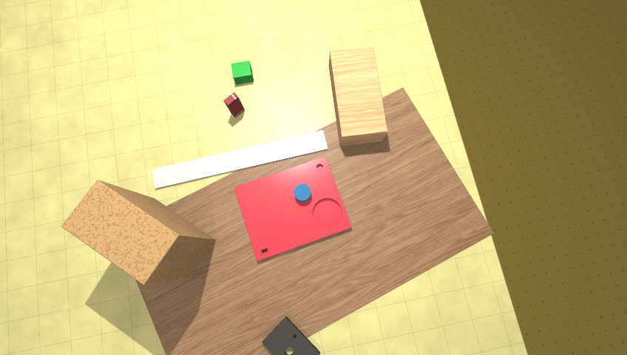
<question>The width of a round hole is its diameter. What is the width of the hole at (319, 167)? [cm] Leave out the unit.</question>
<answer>1.1</answer>
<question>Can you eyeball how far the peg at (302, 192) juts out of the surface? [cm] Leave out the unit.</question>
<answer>1.5</answer>
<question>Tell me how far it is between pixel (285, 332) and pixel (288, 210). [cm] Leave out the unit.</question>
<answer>18.2</answer>
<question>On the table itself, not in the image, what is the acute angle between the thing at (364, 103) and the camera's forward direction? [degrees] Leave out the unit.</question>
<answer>5</answer>
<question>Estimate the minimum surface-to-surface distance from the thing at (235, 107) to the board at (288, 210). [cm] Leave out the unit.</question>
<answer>11.6</answer>
